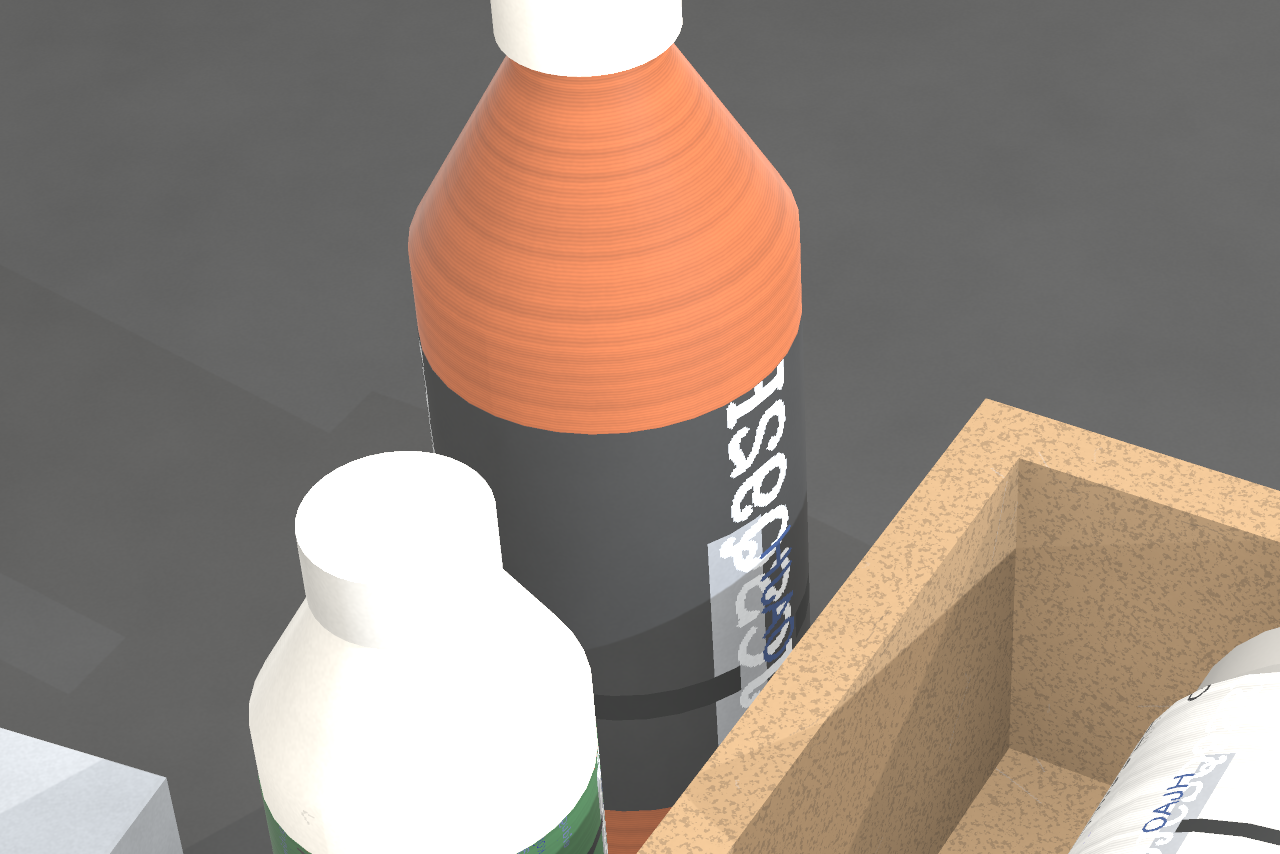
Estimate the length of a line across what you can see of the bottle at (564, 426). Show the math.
Actual span ≈ 6.4 cm
Endpoints: (431, 431), (804, 418)
Span in pixels = √((804 − 431)² + (431 − 418)²) = 373 px
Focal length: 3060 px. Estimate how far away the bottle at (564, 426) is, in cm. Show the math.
Depth = focal length × actual span ÷ span in pixels = 3060 × 6.4 ÷ 373 = 52.5 cm
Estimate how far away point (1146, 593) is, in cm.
53.4
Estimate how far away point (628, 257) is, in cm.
48.2
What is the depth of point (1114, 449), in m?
0.531
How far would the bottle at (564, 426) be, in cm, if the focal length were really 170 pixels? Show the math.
Depth = focal length × actual span ÷ span in pixels = 170 × 6.4 ÷ 373 = 2.9 cm
